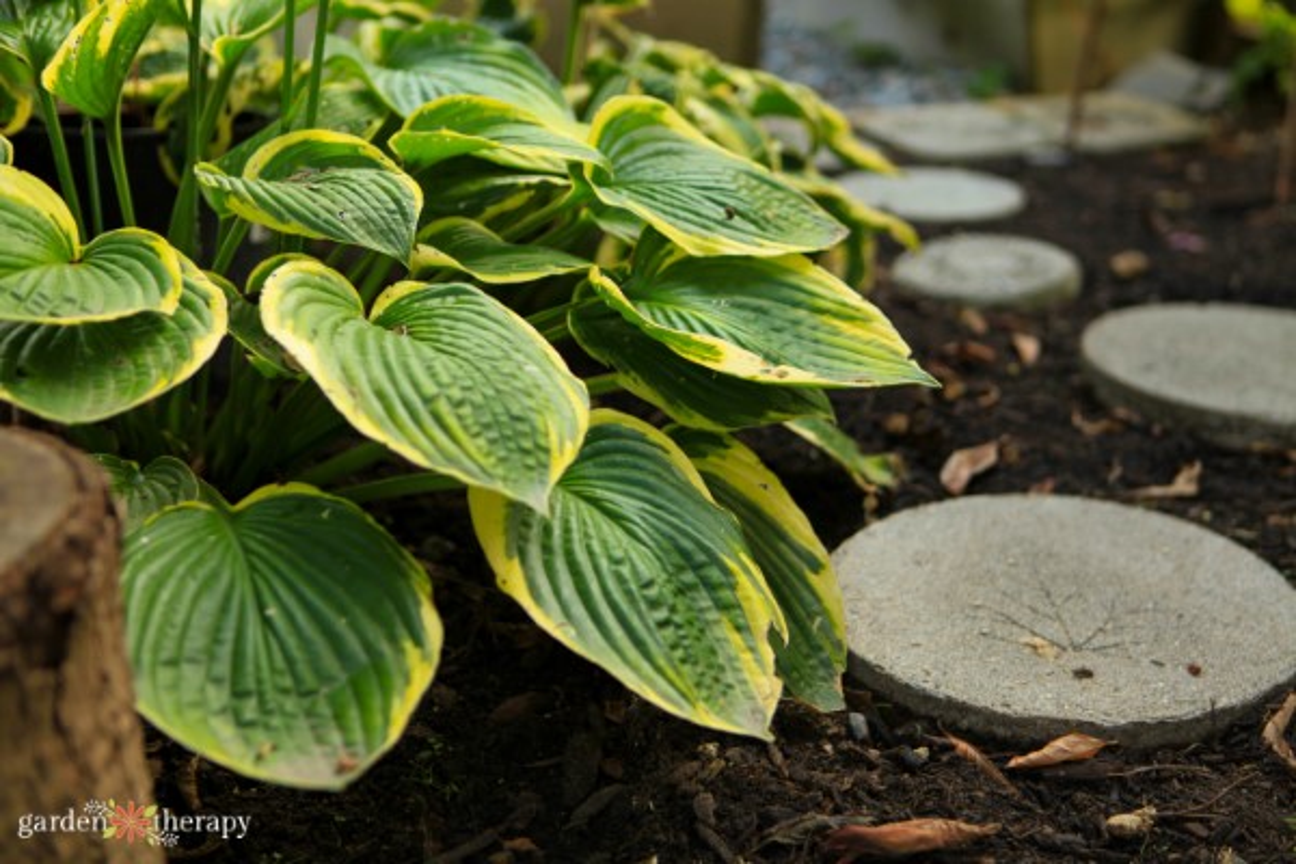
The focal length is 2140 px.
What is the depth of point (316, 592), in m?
1.847
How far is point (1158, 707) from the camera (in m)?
2.161
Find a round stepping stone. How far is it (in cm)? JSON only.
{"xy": [990, 271], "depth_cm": 345.5}
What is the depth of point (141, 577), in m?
1.822
